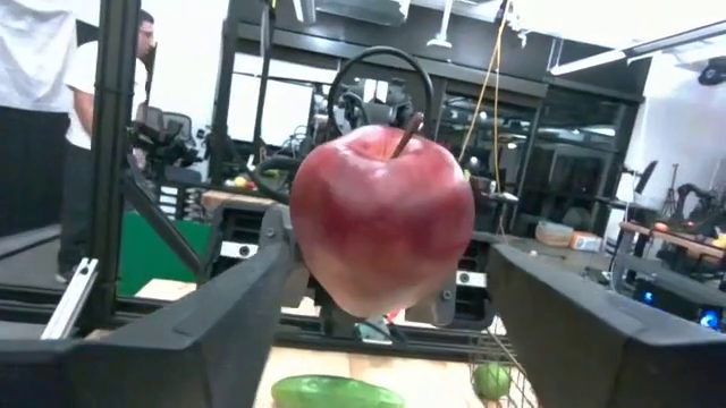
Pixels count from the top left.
Question: To center the gripper's aim on the apple, which vertical direction in the camera picture?
Answer: Up

Question: Compute the depth of the apple in camera coordinates. In inches, please. Roughly is fine.
Answer: 4 inches

